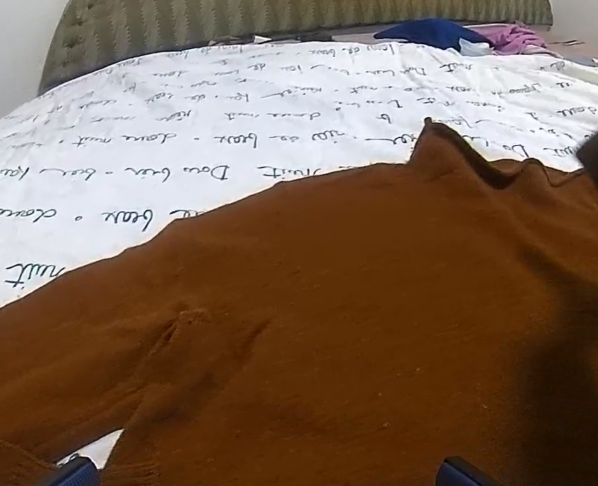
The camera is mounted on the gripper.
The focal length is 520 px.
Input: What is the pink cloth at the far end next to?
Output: A dark blue cloth
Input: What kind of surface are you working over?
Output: I'm working over a bed covered with a sheet that has handwriting-style print on it.
Input: Give me the range from the camera to the spot at <187, 206>. In cm, please. Answer in JSON.
Output: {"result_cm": 34.2}
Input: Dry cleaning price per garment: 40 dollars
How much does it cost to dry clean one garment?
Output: Dry cleaning one garment costs 40 dollars.
Input: Which has the larger depth value, the spot at <338, 69> or the brown knit sweater seen at <345, 319>? Answer in JSON.
Output: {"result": "spot at <338, 69>"}
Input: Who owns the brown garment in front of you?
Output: I can't tell who owns the brown garment from what I see.
Input: i need the depth for the spot at <435, 49>
In cm, please. Answer in JSON.
Output: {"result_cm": 72.8}
